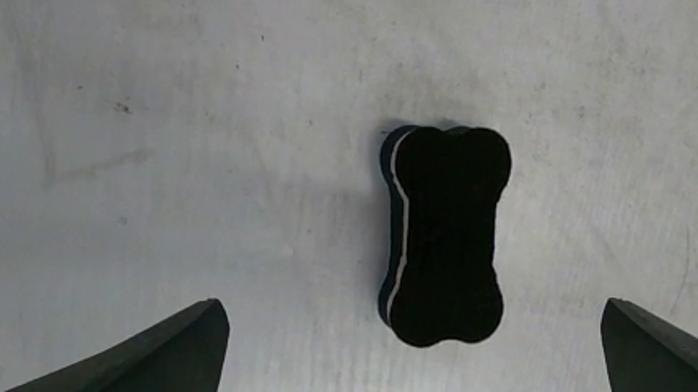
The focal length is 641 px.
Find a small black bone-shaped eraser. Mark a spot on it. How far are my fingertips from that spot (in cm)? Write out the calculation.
Where the fingertips would meet: at (412, 312), depth ≈ 14.9 cm
Small black bone-shaped eraser: at (446, 238), depth ≈ 20.2 cm
Ahead = object depth - fingertip depth = 20.2 - 14.9 = 5.3 cm
Right of the fingertips ≈ 1.0 cm
Down from the fingertips ≈ -1.8 cm
Straight-line distance = sqrt(ahead^2 + right^2 + down^2) = sqrt(5.3^2 + 1.0^2 + (-1.8)^2) = 5.7 cm
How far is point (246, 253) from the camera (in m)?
0.203
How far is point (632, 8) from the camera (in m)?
0.225
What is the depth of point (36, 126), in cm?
17.8
